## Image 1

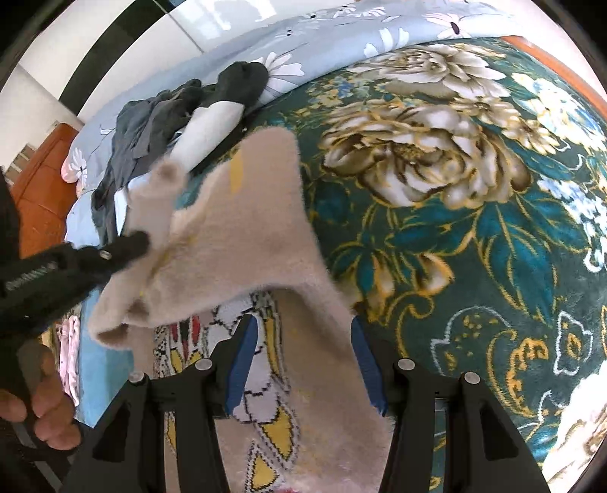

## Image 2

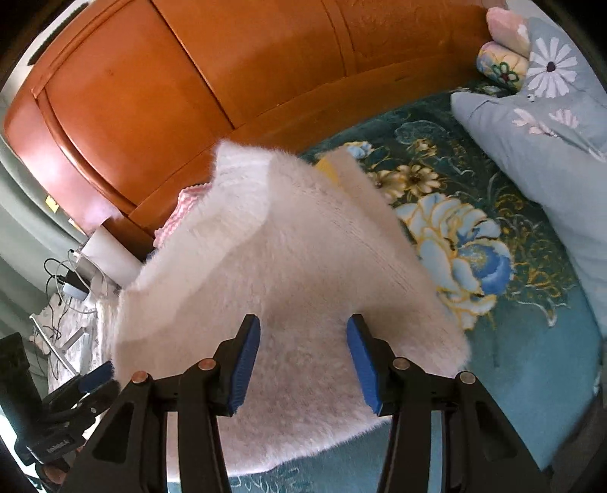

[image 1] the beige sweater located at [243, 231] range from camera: 16 cm
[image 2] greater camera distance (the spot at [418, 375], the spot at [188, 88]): the spot at [188, 88]
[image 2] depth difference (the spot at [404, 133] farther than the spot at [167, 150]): 11 cm
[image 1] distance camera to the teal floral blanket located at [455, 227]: 15 cm
